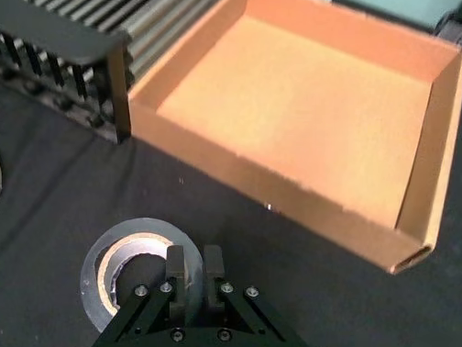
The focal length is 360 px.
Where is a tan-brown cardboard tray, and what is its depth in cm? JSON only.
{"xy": [316, 106], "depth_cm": 29.9}
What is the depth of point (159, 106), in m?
0.289
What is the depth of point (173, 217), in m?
0.234
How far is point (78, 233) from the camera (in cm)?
22.5
